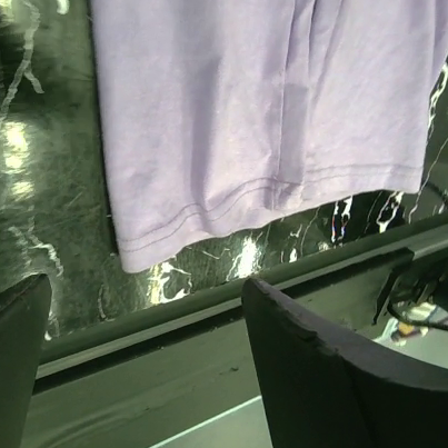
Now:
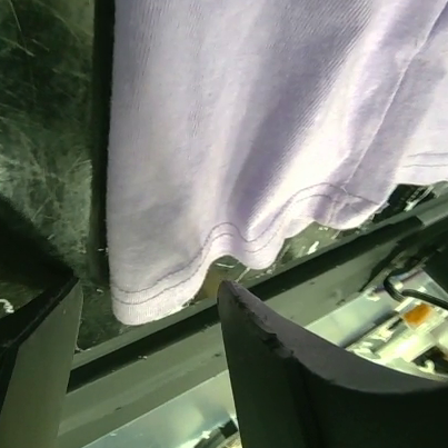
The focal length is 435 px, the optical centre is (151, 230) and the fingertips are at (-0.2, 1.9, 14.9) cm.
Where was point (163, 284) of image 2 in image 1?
[150, 237]
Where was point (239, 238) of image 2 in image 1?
[203, 212]
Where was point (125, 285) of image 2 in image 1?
[124, 235]
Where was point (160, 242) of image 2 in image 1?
[142, 201]
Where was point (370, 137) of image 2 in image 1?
[279, 137]
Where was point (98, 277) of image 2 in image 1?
[109, 240]
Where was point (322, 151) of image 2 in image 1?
[247, 148]
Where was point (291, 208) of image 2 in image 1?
[243, 196]
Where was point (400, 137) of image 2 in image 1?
[296, 133]
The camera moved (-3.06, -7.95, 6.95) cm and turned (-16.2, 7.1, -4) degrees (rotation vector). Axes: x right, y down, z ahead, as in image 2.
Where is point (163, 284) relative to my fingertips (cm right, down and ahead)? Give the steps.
In image 1: (150, 237)
Lens distortion: small
Corrected for the turn = (150, 237) rotated by (16.2, -7.1, 4) degrees = (98, 109)
Parallax in y = 109 − 284 = -175 px
Pixels from centre = 109 − 230 = -121 px
Depth = (focal length × move down − pixels from centre × move ahead) / parallax = (435 × (-7.95) − (-121) × 6.95) / (-175) = (-3458.25 − (-840.95)) / (-175) = -2617.3 / (-175) = 15.0 cm
Right of the camera = (x − centre x) × depth / focal length = (163 − 151) × 15.0 / 435 = 0.4 cm
Down from the camera = (y − centre y) × depth / focal length = (284 − 230) × 15.0 / 435 = 1.9 cm
From the fingertips = (right, down, depth) − fingertips = (0.4, 1.9, 15.0) − (-0.2, 1.9, 14.9) = (0.6, 0.0, 0.1) cm
If I closed now, would that point be between the fingertips? yes
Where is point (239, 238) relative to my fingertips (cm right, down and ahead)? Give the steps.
In image 1: (203, 212)
Lens distortion: small
Corrected for the turn = (203, 212) rotated by (16.2, -7.1, 4) degrees = (155, 86)
Parallax in y = 86 − 238 = -152 px
Pixels from centre = 86 − 230 = -144 px
Depth = (focal length × move down − pixels from centre × move ahead) / parallax = (435 × (-7.95) − (-144) × 6.95) / (-152) = (-3458.25 − (-1000.8)) / (-152) = -2457.45 / (-152) = 16.2 cm
Right of the camera = (x − centre x) × depth / focal length = (239 − 151) × 16.2 / 435 = 3.3 cm
Down from the camera = (y − centre y) × depth / focal length = (238 − 230) × 16.2 / 435 = 0.3 cm
From the fingertips = (right, down, depth) − fingertips = (3.3, 0.3, 16.2) − (-0.2, 1.9, 14.9) = (3.5, -1.6, 1.3) cm
If I closed now, would that point be between the fingertips? no
